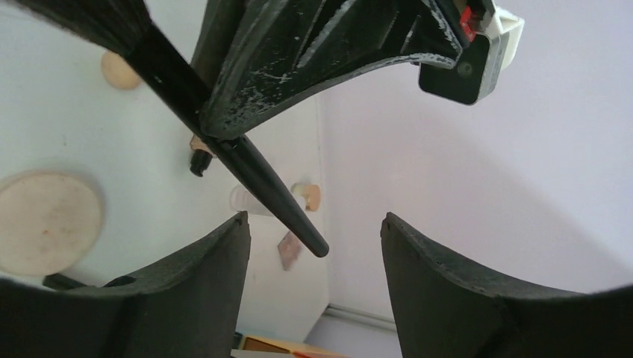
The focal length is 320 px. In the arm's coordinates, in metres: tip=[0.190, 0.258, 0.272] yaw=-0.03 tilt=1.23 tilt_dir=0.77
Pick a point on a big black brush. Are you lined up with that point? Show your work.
Big black brush: at (113, 22)
Going straight down, the gripper lands at: (292, 212)
Gap right in the image ≈ -0.080 m
Gap up in the image ≈ 0.064 m
Image right, in the arm's axes = (cos(yaw), sin(yaw)) = (cos(-0.03), sin(-0.03)) = (1.000, -0.030)
Image up, in the arm's axes = (-sin(yaw), cos(yaw)) = (0.030, 1.000)
Move = gap right · image right + gap up · image up = -0.080 · (1.000, -0.030) + 0.064 · (0.030, 1.000) = (-0.078, 0.066) m
Goal = tip + move = (0.190, 0.258) + (-0.078, 0.066) = (0.112, 0.324) m
Distance to move = √((-0.078)² + 0.066²) = 0.102 m
Lined up (within 0.02 m)? 0.102 ≥ 0.02, so no
